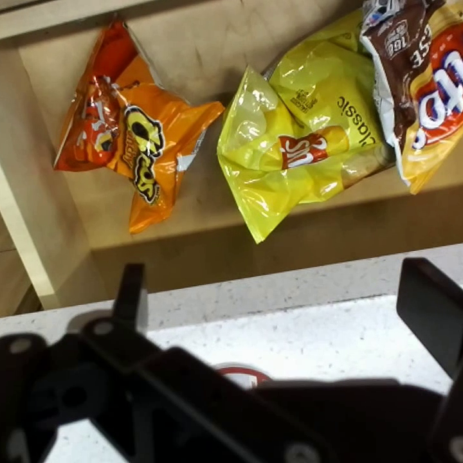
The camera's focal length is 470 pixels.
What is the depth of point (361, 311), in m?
0.243
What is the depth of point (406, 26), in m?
0.258
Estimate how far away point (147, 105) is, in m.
0.301
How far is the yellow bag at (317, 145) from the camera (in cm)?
32.5
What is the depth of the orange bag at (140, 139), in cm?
32.9
